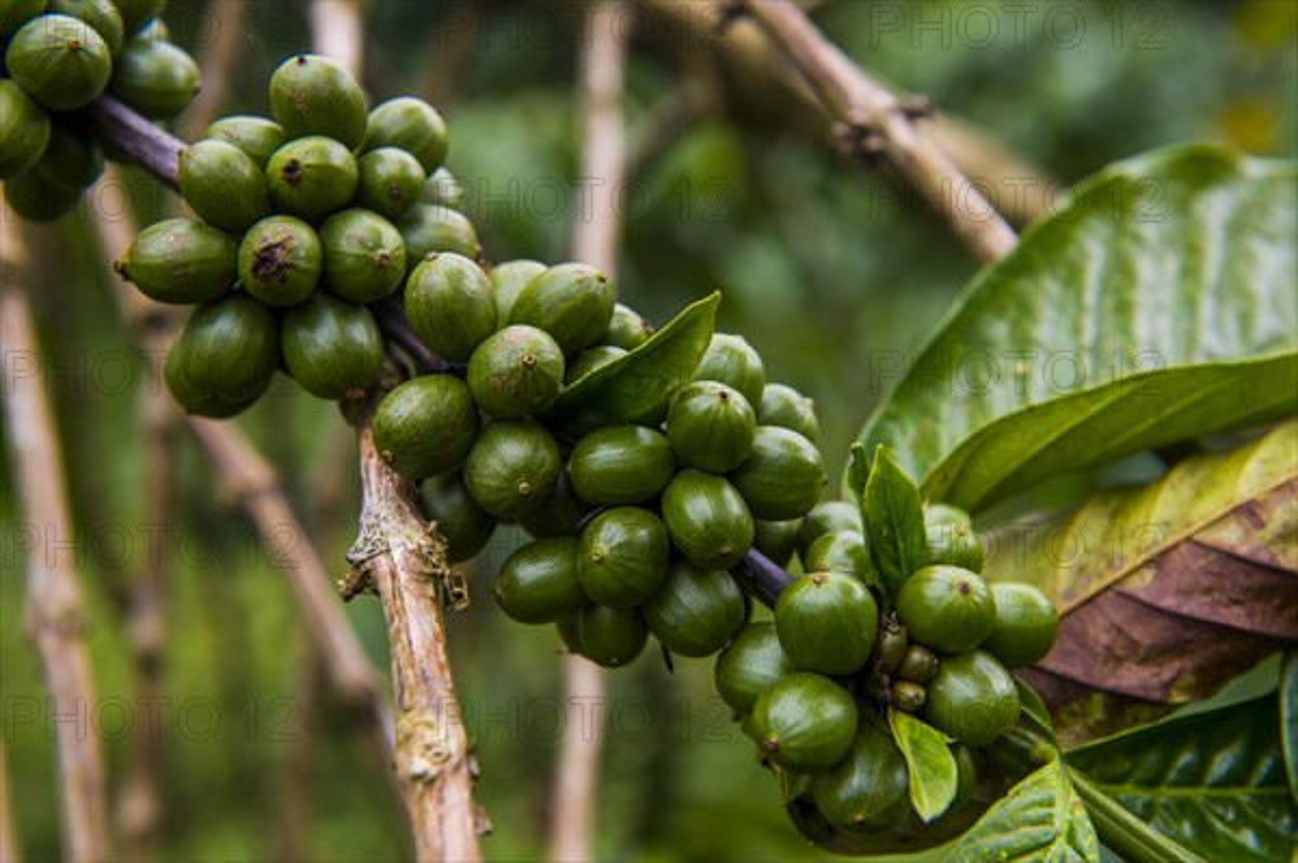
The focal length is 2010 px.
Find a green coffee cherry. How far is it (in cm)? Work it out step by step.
Location: (180, 262)
Edges: (113, 264), (236, 262)
Span in the image = √((236 - 113)² + (264 - 262)²) = 123 px
Real span ≈ 1.5 cm
Depth = focal length · real span / span in the image = 2010 · 1.5 / 123 = 24.5 cm
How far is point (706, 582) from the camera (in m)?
0.24
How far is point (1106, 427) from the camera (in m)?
0.28
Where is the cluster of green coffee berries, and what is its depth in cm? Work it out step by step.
Location: (600, 479)
Edges: (405, 301), (747, 613)
Span in the image = √((747 - 405)² + (613 - 301)²) = 463 px
Real span ≈ 5.5 cm
Depth = focal length · real span / span in the image = 2010 · 5.5 / 463 = 23.9 cm
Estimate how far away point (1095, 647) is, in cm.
27.3
